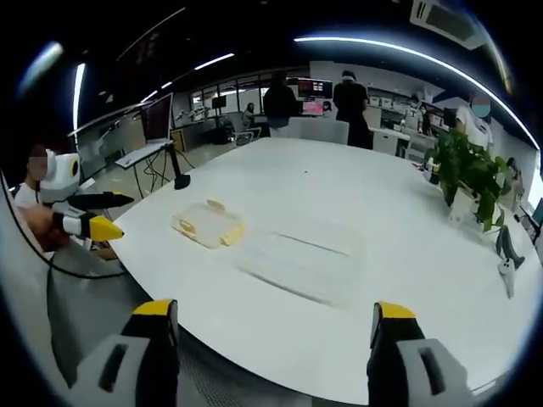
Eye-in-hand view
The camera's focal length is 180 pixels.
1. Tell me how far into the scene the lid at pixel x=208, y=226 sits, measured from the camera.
Close to 395mm.
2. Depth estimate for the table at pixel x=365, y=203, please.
Estimated at 449mm.
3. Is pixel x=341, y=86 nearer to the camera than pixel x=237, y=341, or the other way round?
Pixel x=237, y=341 is closest.
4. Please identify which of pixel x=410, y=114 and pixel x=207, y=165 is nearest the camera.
Pixel x=207, y=165 sits closer.
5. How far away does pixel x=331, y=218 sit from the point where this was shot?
Roughly 402mm from the viewpoint.
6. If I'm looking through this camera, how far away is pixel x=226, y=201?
Looks like 488mm.
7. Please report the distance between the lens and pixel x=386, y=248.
Somewhere near 310mm.
